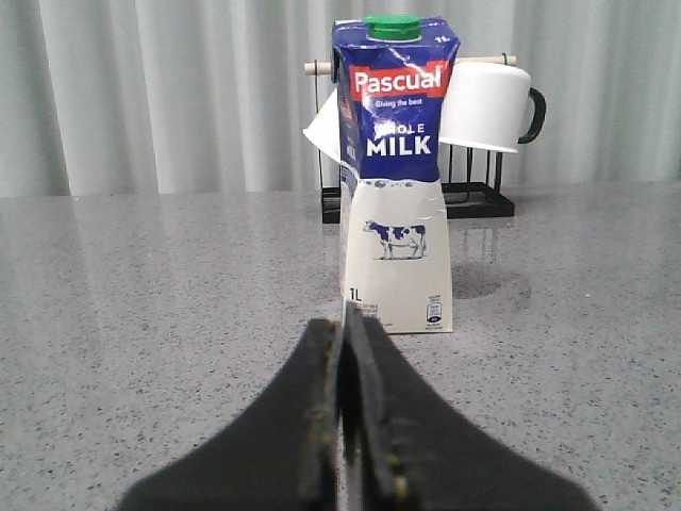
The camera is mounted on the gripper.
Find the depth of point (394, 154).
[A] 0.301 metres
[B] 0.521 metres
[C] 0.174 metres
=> A
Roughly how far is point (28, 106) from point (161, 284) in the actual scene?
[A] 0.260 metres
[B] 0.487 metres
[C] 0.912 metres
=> B
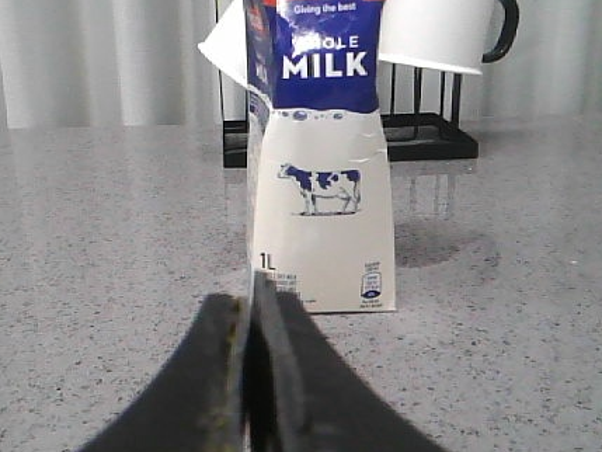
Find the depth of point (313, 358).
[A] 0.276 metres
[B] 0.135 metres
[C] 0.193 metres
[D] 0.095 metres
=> D
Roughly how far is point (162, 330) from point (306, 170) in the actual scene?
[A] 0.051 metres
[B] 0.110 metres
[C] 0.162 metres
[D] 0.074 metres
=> B
